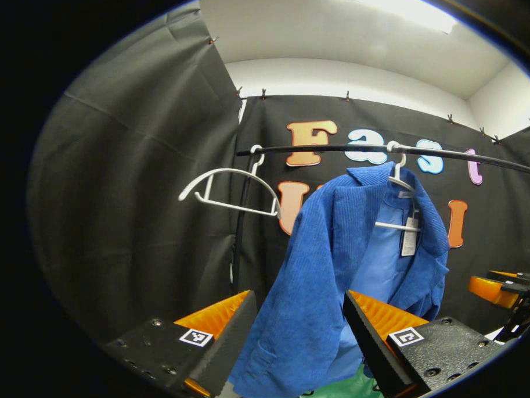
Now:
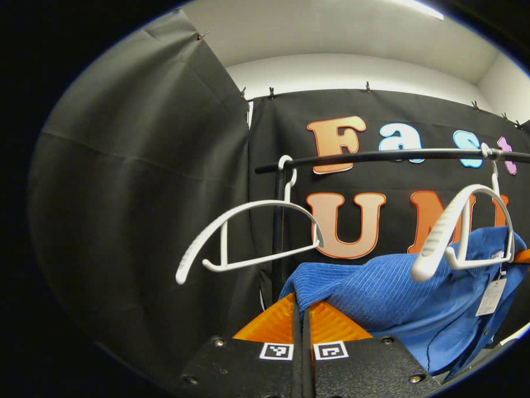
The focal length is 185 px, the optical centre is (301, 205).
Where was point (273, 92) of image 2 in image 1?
[264, 93]
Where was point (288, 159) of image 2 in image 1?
[258, 147]
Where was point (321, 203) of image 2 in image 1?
[289, 190]
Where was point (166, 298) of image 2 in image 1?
[151, 251]
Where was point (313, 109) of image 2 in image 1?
[295, 111]
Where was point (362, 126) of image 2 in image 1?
[334, 130]
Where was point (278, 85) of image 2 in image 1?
[270, 86]
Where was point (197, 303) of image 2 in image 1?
[175, 261]
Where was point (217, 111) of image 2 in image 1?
[216, 106]
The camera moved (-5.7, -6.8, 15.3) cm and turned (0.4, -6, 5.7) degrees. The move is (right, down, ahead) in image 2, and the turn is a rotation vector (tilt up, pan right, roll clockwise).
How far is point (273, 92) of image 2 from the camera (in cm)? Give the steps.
Match in image 1: (264, 93)
Lens distortion: too large to triangulate
Depth by eye ≈ 94.3 cm
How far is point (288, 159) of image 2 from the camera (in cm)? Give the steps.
Match in image 1: (258, 147)
Lens distortion: too large to triangulate
Depth by eye ≈ 31.5 cm
